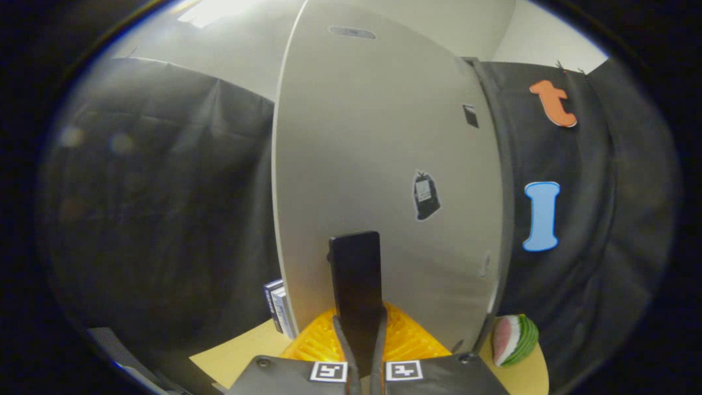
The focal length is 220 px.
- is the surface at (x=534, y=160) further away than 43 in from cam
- no
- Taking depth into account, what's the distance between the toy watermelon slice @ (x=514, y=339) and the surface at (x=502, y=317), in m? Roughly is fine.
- About 0.21 m.
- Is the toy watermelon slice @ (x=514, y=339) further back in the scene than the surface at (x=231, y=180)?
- no
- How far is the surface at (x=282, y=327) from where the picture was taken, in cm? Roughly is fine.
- It's roughly 65 cm from the lens.
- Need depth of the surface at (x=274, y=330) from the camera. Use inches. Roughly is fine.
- Looks like 27 in.
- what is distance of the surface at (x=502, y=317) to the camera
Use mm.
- Looks like 524 mm.
